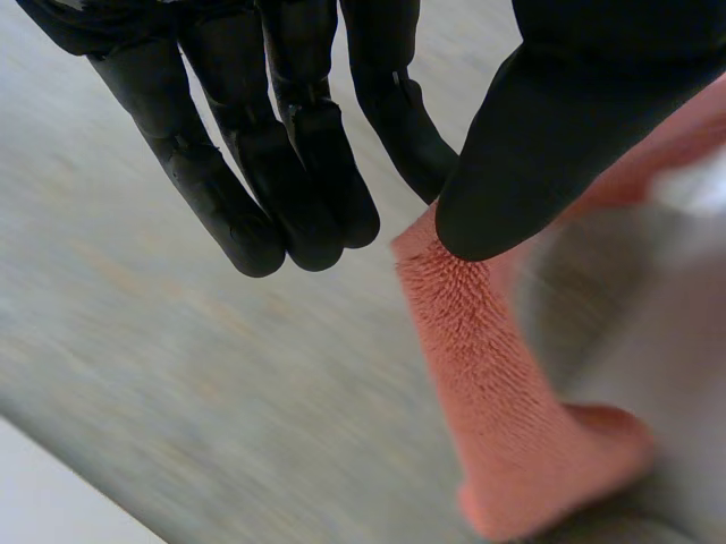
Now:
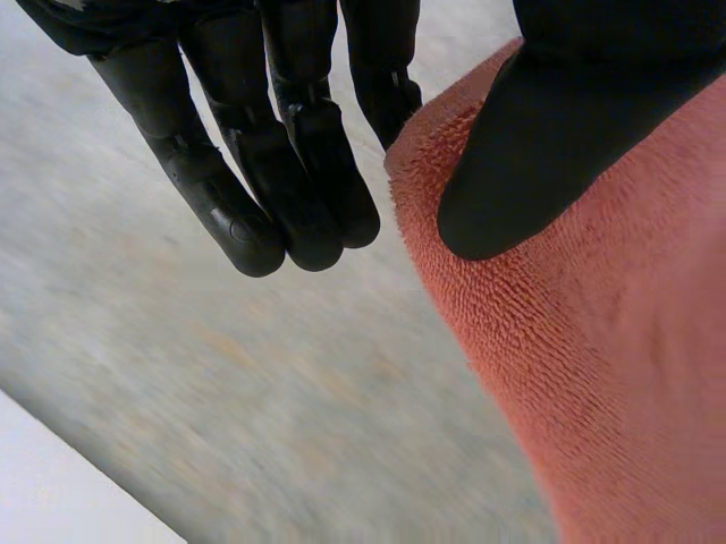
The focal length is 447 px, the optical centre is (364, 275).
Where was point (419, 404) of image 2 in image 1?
[305, 342]
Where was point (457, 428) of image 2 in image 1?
[339, 367]
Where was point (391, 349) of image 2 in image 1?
[284, 290]
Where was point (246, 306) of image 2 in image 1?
[141, 238]
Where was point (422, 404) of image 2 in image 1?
[308, 343]
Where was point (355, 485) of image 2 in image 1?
[238, 415]
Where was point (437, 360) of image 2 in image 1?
[326, 304]
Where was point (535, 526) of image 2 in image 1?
[400, 455]
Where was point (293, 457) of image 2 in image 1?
[179, 386]
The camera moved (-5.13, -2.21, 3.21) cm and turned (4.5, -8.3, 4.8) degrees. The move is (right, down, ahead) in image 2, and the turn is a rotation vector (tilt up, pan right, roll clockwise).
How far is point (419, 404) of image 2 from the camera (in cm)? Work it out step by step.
Match in image 1: (305, 342)
Lens distortion: small
With the camera's turn undone = (305, 342) rotated by (-4.5, 8.3, -4.8) degrees = (377, 380)
Shift in x = 377 − 419 = -42 px
Pixels from centre = 377 − 364 = 13 px
Depth = (focal length × move right − pixels from centre × move ahead) / shift = (447 × (-5.13) − 13 × 3.21) / (-42) = (-2293.11 − 41.73) / (-42) = -2334.84 / (-42) = 55.6 cm
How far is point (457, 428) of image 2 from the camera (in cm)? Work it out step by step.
Match in image 1: (339, 367)
Lens distortion: small
With the camera's turn undone = (339, 367) rotated by (-4.5, 8.3, -4.8) degrees = (413, 404)
Shift in x = 413 − 457 = -44 px
Pixels from centre = 413 − 364 = 49 px
Depth = (focal length × move right − pixels from centre × move ahead) / shift = (447 × (-5.13) − 49 × 3.21) / (-44) = (-2293.11 − 157.29) / (-44) = -2450.4 / (-44) = 55.7 cm
